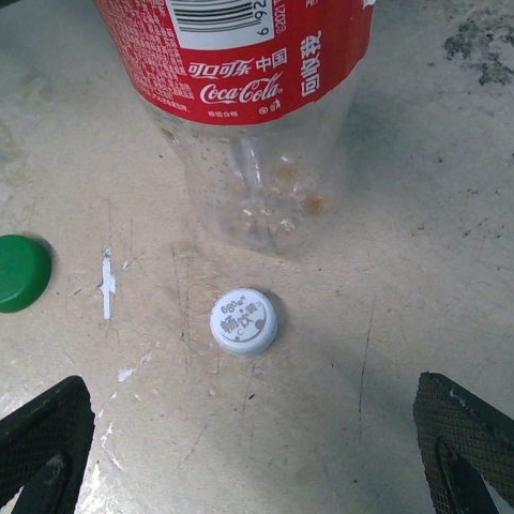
To wedge a folded napkin into the gap between the dark green round plastic cap at x=8, y=274 and the white round plastic cap at x=244, y=319, which side of the white round plastic cap at x=244, y=319 should it go against, from the camera's view: right or left?
Options: right | left
left
After rotating the image a quarter turn to the left, would the dark green round plastic cap at x=8, y=274 sit above or below the white round plastic cap at x=244, y=319?
Options: above | below
below
